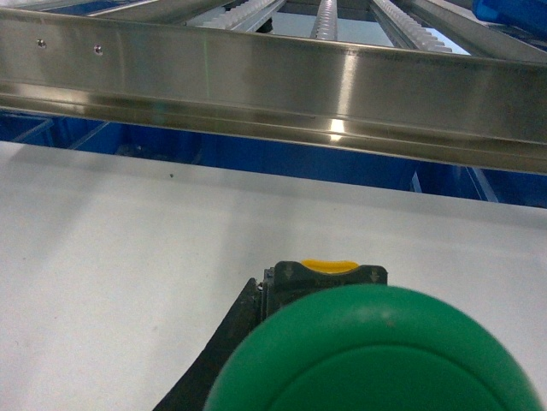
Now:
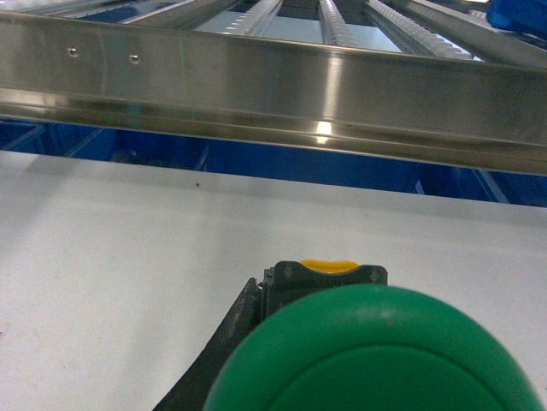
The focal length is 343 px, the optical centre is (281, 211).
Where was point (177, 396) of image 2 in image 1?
on the gripper
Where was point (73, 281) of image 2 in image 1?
[40, 265]
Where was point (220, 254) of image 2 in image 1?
[183, 244]
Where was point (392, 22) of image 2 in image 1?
[389, 16]
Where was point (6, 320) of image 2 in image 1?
out of view
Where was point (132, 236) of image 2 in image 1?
[102, 224]
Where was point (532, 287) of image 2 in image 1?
[498, 287]
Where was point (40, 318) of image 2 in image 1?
[3, 298]
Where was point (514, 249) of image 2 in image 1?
[486, 248]
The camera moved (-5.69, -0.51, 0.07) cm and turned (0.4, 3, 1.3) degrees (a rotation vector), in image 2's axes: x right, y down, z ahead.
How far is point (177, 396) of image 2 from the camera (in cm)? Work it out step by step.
Same point in image 1: it moves with the camera, so can't triangulate
Estimated depth ~ 6.3 cm
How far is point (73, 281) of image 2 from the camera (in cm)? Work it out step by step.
Same point in image 1: (40, 265)
Lens distortion: small
With the camera's turn undone = (40, 265) rotated by (-0.4, -3, -1.3) degrees = (13, 276)
Parallax in x = 13 - 73 = -60 px
Pixels from centre = 13 - 281 = -268 px
Depth = (focal length * move right - pixels from centre * move ahead) / parallax = (343 * (-5.69) - (-268) * 0.07) / (-60) = (-1951.67 - (-18.76)) / (-60) = -1932.91 / (-60) = 32.2 cm
